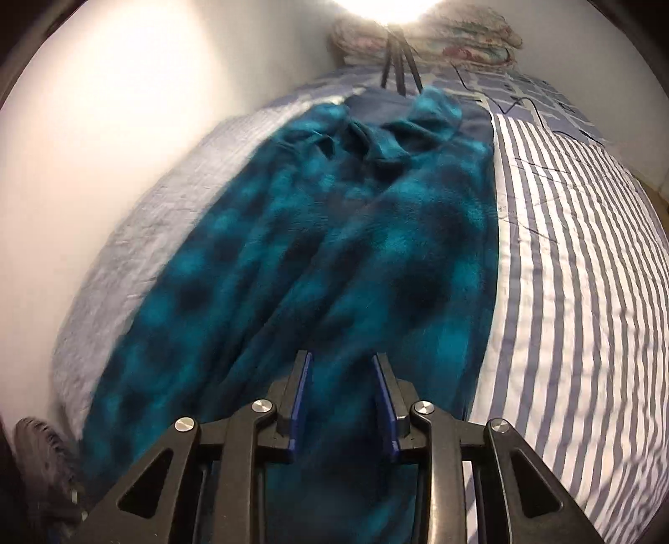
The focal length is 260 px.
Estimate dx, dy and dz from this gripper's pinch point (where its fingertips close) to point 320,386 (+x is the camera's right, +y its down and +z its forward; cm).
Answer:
(-0.9, 1.5, 0.0)

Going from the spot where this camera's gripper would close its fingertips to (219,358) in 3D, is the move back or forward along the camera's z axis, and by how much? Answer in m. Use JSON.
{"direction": "forward", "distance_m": 0.033}

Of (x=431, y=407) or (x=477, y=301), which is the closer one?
(x=431, y=407)

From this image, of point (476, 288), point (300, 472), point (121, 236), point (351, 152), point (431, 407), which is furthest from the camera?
point (121, 236)

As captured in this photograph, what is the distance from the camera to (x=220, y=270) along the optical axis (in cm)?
19.9

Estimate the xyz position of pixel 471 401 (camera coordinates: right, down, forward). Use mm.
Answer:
(83, 69, 130)

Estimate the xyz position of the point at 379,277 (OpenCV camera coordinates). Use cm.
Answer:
(2.6, -0.7, 15.4)

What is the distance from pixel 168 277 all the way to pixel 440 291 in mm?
229

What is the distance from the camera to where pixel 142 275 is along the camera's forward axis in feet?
0.863

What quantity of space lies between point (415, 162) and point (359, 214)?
0.084 m

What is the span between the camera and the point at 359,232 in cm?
17.5

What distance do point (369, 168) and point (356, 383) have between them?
185mm

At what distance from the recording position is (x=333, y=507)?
0.315 ft

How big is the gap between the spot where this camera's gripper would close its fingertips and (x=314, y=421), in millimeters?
36

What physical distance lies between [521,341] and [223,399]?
0.657 ft

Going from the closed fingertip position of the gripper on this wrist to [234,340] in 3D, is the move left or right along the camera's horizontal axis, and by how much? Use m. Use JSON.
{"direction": "left", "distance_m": 0.071}

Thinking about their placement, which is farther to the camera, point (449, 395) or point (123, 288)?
point (123, 288)

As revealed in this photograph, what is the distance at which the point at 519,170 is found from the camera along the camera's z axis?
238 millimetres

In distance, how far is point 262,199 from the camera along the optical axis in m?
0.231

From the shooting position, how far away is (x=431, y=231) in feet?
0.541

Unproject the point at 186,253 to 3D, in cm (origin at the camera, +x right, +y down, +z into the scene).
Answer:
(-14.4, -3.4, 21.7)

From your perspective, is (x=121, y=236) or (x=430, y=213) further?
(x=121, y=236)

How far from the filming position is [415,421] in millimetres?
73

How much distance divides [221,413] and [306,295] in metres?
0.094

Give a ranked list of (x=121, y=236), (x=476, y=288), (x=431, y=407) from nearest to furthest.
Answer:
(x=431, y=407)
(x=476, y=288)
(x=121, y=236)

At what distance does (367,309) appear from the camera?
0.147m

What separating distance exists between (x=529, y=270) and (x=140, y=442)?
0.341m
